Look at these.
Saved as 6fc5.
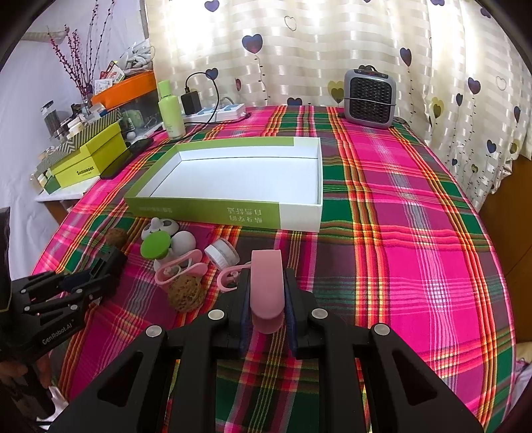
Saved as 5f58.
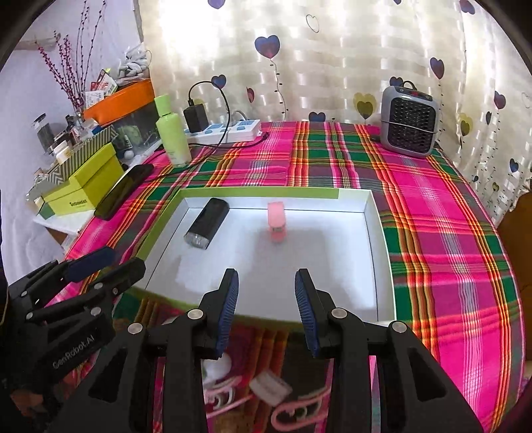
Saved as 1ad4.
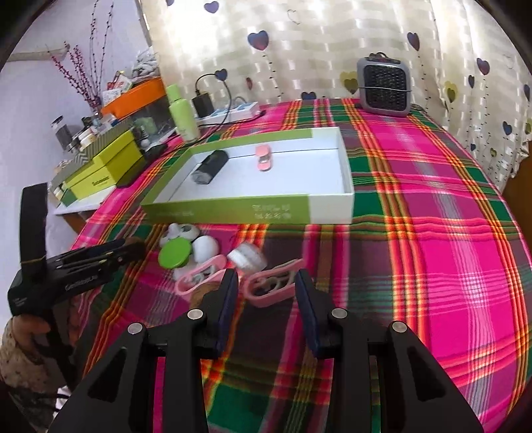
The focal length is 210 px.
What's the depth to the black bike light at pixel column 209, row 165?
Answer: about 28.3 cm
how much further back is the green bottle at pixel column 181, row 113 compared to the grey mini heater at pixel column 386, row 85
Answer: about 10.3 cm
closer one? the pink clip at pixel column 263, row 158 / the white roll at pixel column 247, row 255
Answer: the white roll
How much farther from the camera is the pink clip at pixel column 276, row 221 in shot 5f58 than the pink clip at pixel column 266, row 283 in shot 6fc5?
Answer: 10.3 cm
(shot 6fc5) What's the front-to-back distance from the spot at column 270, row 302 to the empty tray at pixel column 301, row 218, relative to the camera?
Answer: about 8.9 cm
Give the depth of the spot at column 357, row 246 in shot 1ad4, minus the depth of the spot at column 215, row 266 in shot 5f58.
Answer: -4.9 cm
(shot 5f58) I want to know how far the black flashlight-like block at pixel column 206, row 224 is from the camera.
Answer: about 22.7 cm
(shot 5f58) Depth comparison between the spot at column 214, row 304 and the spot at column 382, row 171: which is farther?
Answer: the spot at column 382, row 171
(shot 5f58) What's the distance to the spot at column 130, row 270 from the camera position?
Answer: about 12.5 cm
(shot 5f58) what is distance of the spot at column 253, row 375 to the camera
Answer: about 12.9 cm
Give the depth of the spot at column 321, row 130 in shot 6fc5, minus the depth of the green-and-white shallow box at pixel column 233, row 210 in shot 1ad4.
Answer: 18.1 cm
